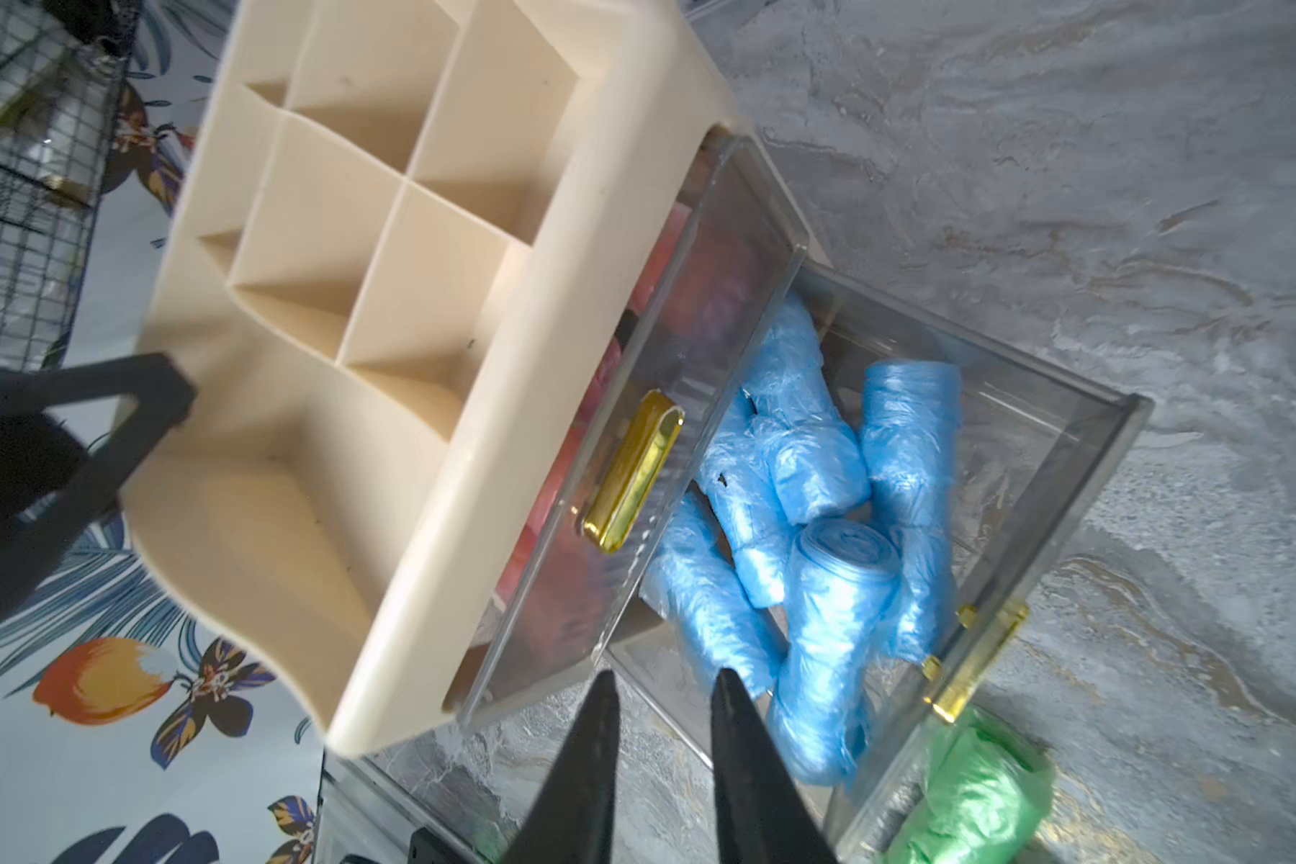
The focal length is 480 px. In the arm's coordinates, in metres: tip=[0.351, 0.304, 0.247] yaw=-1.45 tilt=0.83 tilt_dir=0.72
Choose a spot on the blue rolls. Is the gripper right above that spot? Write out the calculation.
Blue rolls: pixel (823, 525)
Where the gripper would land: (812, 618)
Offset right in the image: about 0.003 m
Offset up in the image: about 0.032 m
Image right, in the arm's axes = (cos(yaw), sin(yaw)) = (cos(-1.45), sin(-1.45)) = (0.121, -0.993)
Image up, in the arm's axes = (-sin(yaw), cos(yaw)) = (0.993, 0.121)
Move = offset right * image right + offset up * image up = 0.003 * (0.121, -0.993) + 0.032 * (0.993, 0.121) = (0.032, 0.001) m
Goal = tip + move = (0.351, 0.304) + (0.032, 0.001) = (0.383, 0.305) m
Length of the move = sqrt(0.032^2 + 0.001^2) = 0.032 m
Lined up (within 0.02 m)? 0.032 >= 0.02, so no
